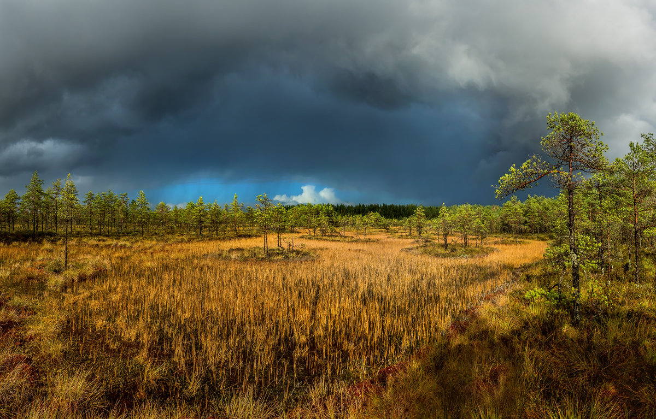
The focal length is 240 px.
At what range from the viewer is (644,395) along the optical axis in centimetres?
313

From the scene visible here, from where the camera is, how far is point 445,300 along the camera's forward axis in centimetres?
941

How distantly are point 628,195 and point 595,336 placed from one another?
6826 mm

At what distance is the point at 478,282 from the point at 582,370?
9598mm

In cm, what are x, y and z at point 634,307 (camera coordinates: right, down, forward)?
(746, 240, 577)

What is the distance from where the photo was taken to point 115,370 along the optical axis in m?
4.81

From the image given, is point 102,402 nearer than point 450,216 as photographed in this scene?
Yes

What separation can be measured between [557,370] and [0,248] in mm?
36164

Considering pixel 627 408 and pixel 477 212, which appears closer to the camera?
pixel 627 408

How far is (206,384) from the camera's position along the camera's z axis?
4.61 meters

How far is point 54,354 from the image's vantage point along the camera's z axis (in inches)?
201

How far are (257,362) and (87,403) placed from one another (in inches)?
110

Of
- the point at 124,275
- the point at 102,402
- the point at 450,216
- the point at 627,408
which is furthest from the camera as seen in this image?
the point at 450,216

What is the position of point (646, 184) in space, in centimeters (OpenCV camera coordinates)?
(1049, -81, 780)

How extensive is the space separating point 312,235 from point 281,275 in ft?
136

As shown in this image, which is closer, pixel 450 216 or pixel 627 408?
pixel 627 408

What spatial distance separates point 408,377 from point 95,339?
24.8 feet

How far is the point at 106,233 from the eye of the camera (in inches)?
1861

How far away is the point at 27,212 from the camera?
47750 millimetres

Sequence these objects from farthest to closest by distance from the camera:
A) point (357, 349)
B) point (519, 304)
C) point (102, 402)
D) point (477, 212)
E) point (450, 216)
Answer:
point (477, 212) → point (450, 216) → point (519, 304) → point (357, 349) → point (102, 402)

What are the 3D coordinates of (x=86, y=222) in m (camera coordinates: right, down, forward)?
(-71.24, 3.87, 69.88)

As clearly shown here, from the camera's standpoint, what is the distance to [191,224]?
214ft

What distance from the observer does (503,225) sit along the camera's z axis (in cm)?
7606
